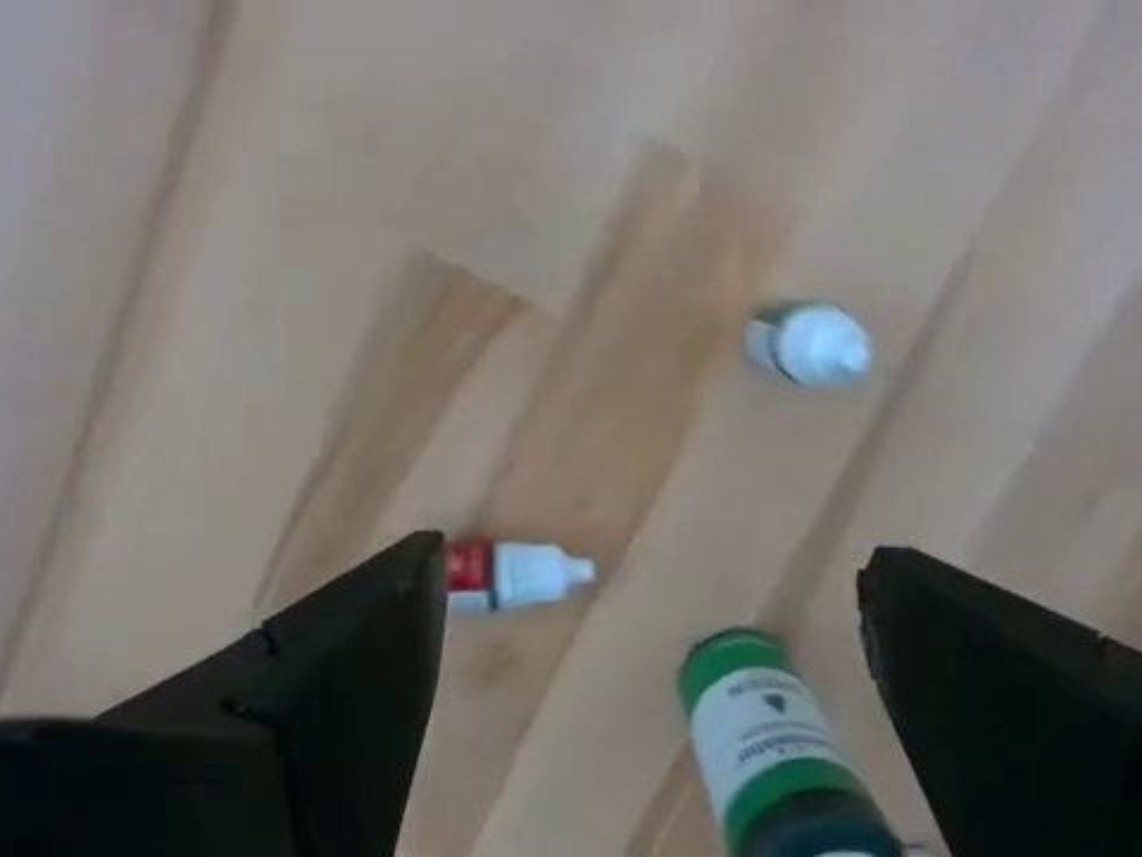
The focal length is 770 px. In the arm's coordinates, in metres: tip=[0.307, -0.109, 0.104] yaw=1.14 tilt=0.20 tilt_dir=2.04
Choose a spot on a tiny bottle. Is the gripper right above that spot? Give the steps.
Tiny bottle: at (507, 574)
Where the gripper would land: (586, 439)
Error right in the picture ≈ -0.023 m
Error up in the picture ≈ -0.032 m
Picture right, in the arm's axes = (cos(yaw), sin(yaw)) = (cos(1.14), sin(1.14)) = (0.418, 0.909)
Picture up, in the arm's axes = (-sin(yaw), cos(yaw)) = (-0.909, 0.418)
Move = error right · picture right + error up · picture up = -0.023 · (0.418, 0.909) + (-0.032) · (-0.909, 0.418) = (0.019, -0.034) m
Target = tip + move = (0.307, -0.109) + (0.019, -0.034) = (0.326, -0.143) m
Distance to move = √(0.019² + (-0.034)²) = 0.039 m
Lined up (within 0.02 m)? 0.039 ≥ 0.02, so no
